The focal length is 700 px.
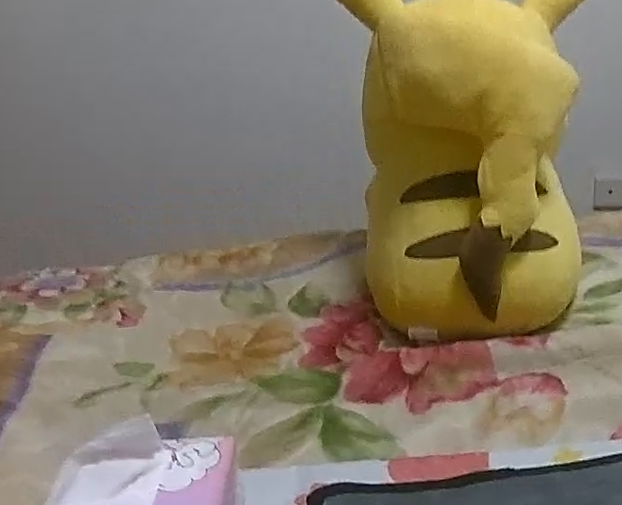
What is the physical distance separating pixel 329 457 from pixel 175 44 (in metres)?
1.276

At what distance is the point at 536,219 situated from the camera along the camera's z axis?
25.37 inches

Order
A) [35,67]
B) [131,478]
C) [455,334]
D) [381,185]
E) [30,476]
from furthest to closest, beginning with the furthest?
[35,67], [381,185], [455,334], [30,476], [131,478]

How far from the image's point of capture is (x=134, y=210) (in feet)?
5.687

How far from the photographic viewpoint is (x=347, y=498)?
1.480 feet

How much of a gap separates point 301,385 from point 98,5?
1.267m

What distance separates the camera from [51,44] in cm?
159.0

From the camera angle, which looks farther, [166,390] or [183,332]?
[183,332]

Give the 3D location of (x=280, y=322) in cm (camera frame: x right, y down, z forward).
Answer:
(-3.5, 7.8, 79.3)

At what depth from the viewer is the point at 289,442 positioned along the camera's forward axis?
0.576 metres

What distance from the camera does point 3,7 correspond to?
5.103 feet

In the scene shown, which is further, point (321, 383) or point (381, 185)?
point (381, 185)

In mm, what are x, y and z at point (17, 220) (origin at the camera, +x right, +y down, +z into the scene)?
(-785, -112, 1748)

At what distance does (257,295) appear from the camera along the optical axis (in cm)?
86.5

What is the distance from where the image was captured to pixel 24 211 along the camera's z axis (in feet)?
5.706

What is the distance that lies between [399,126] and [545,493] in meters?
0.396

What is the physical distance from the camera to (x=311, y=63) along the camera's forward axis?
1593 mm

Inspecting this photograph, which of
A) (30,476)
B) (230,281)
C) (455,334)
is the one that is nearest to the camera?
(30,476)

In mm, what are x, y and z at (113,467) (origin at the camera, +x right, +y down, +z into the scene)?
(-129, 130, 418)

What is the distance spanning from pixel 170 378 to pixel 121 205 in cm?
110.4

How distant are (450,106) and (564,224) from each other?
7.57 inches

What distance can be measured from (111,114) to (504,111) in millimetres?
1256

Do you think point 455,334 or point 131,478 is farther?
point 455,334
